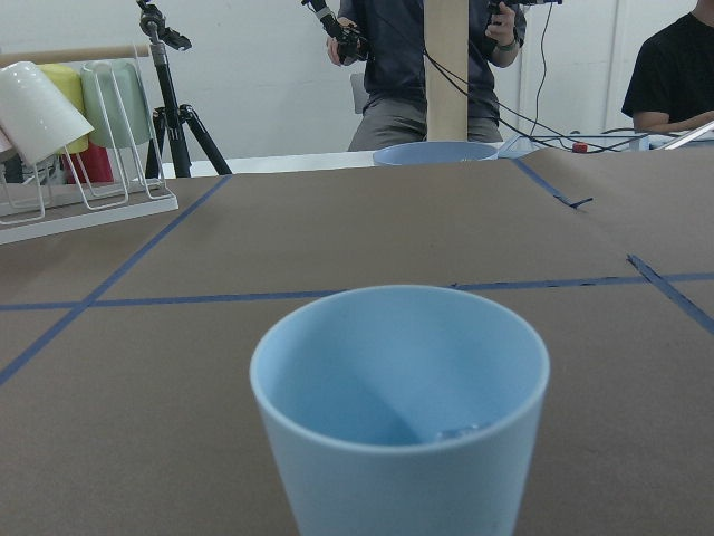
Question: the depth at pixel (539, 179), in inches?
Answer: It's about 23.9 inches away.

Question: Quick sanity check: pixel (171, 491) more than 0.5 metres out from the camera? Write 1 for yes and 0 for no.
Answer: 0

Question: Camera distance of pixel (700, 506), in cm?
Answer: Estimated at 18.5 centimetres.

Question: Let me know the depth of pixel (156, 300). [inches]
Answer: Roughly 14.8 inches.

